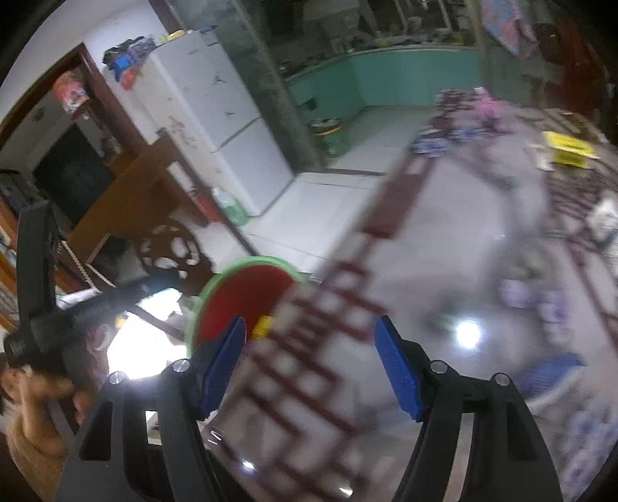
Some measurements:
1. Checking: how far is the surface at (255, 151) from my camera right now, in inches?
59.7 in.
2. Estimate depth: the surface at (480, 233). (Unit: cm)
20.1 cm.
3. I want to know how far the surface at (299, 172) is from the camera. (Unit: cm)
192.5 cm.
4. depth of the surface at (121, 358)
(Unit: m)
0.660 m.
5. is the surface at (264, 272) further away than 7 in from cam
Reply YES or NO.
YES.
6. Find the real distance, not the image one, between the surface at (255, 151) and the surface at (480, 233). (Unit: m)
1.610 m.
